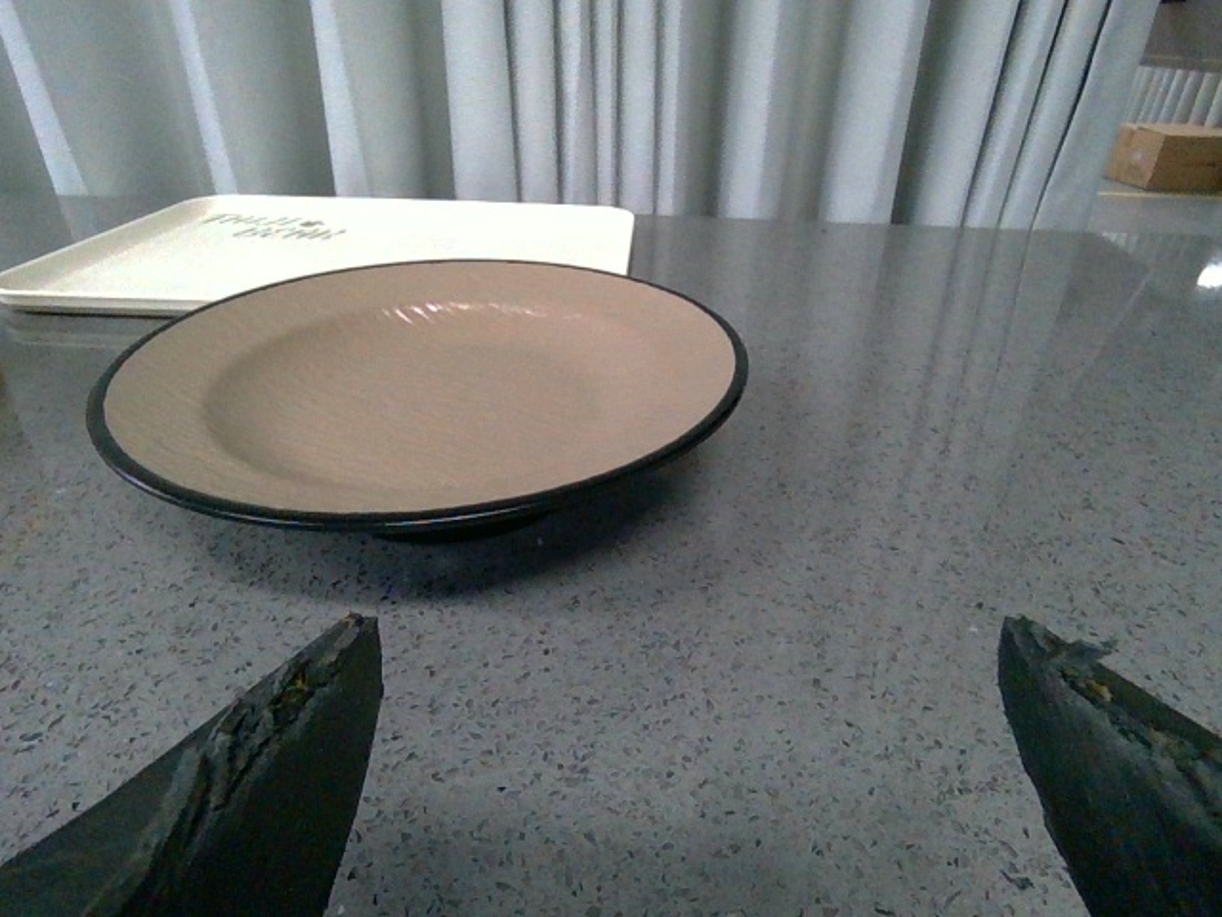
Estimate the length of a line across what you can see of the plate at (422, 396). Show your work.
True size ≈ 20.3 cm
Opposite edges: (88, 424), (745, 373)
Size in the image = √((745 - 88)² + (424 - 373)²) = 659 px
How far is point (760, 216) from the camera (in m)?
0.700
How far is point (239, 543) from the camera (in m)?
0.254
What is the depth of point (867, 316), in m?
0.470
